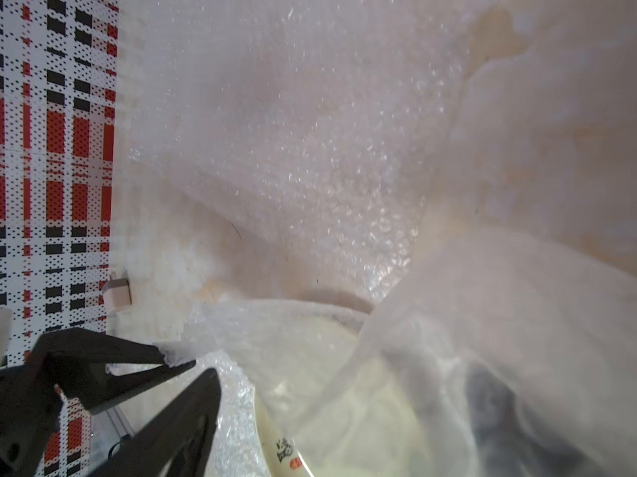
the spot at [458, 187] vs the spot at [61, 113] nearer camera: The spot at [458, 187]
farther of the spot at [172, 331] and the spot at [98, 309]: The spot at [98, 309]
camera range to the spot at [74, 159]: 540 millimeters
range to the spot at [567, 164]: 112 millimeters
the spot at [184, 305] camera distance: 331 millimeters
